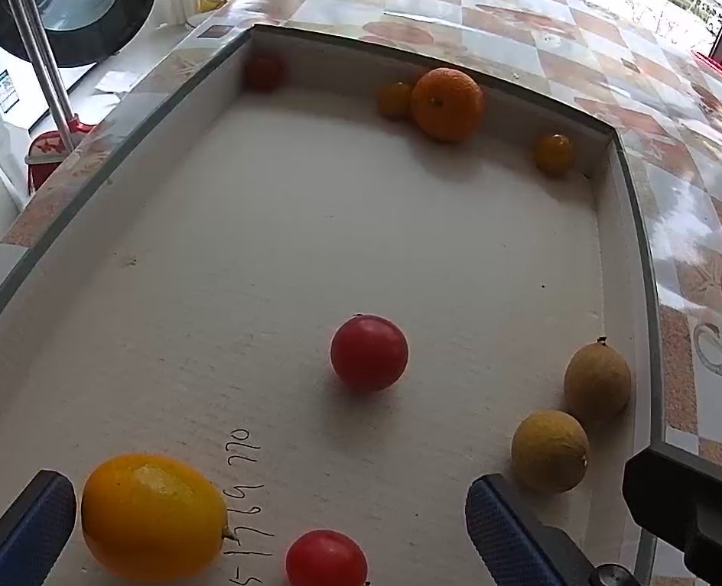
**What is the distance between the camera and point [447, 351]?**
163 mm

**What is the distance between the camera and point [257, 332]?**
156 mm

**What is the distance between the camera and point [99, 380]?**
137 mm

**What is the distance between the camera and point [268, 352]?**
152 mm

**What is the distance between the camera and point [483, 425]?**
148 mm

